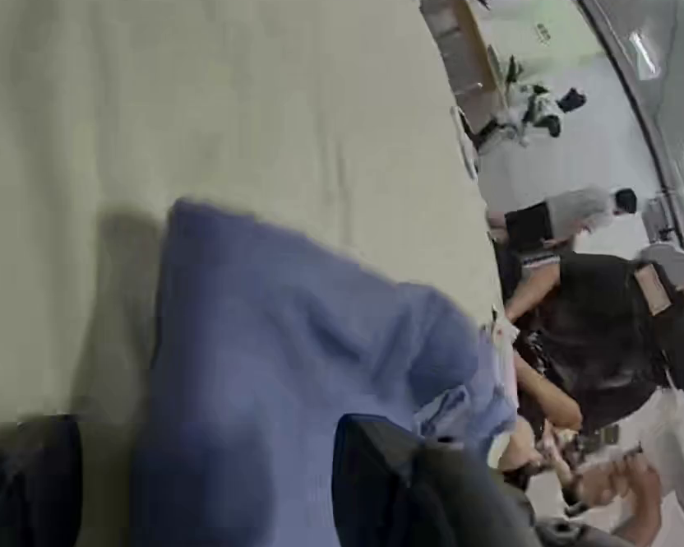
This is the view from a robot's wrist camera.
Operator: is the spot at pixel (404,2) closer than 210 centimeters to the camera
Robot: Yes
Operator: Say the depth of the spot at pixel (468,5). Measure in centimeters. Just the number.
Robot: 181.9
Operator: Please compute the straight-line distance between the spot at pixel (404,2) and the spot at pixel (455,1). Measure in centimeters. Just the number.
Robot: 109.7
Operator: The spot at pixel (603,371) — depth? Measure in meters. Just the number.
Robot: 1.331
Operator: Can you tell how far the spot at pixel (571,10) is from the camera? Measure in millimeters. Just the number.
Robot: 4769
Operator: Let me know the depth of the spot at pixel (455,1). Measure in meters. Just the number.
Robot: 1.820
